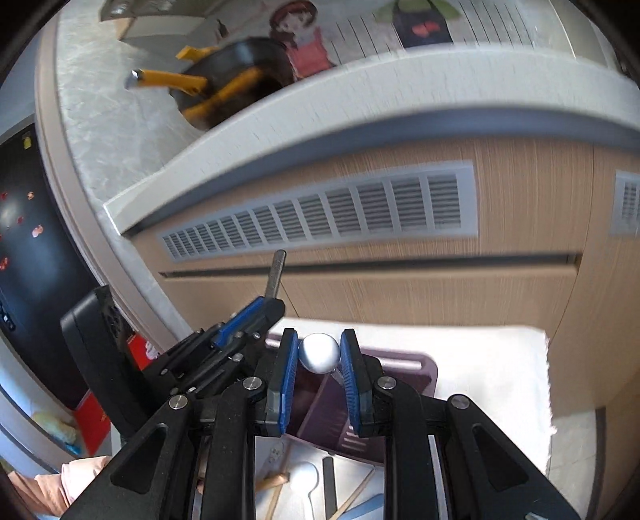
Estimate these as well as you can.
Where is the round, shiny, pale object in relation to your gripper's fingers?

It is between the two blue-edged fingers.

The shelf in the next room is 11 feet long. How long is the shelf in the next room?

11 feet

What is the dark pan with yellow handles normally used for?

It is normally used for cooking food.

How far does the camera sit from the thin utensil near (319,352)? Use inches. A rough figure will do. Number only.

4

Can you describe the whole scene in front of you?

A black gripper with blue-edged fingers is held over a white-covered surface with a purple tray and several utensils. Behind it are wood-look panels with a pale vent grille and a light counter edge, with a dark pan with yellow handles at the upper left. A dark door or panel with small reddish decorations stands at the far left.

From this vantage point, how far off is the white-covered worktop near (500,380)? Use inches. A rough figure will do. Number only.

8

